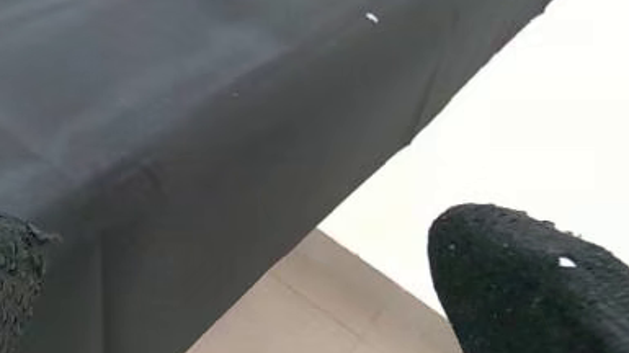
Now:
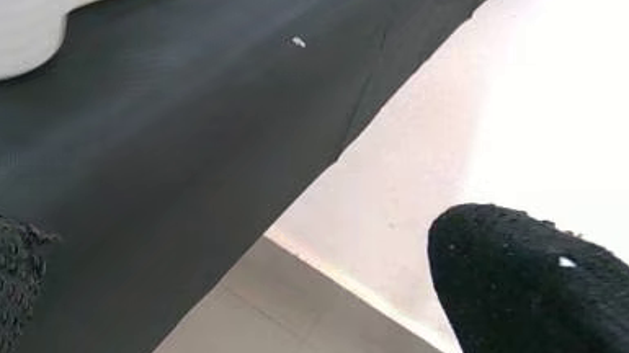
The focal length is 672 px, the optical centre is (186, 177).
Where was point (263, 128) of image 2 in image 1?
[339, 96]
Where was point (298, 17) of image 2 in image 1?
out of view
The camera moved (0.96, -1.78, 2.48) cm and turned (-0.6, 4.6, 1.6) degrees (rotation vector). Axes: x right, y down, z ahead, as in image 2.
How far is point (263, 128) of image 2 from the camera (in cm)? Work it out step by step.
Same point in image 1: (339, 96)
Lens distortion: small
Without the rotation = (339, 96) rotated by (0.6, -4.6, -1.6) degrees = (281, 87)
Parallax in y = 87 − 128 = -41 px
Pixels from centre = 87 − 177 = -90 px
Depth = (focal length × move down − pixels from centre × move ahead) ÷ parallax = (672 × (-1.78) − (-90) × 2.48) ÷ (-41) = (-1196.16 − (-223.2)) ÷ (-41) = -972.96 ÷ (-41) = 23.7 cm
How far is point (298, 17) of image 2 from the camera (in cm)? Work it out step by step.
Same point in image 1: out of view, so can't triangulate
Depth by eye ≈ 25.5 cm
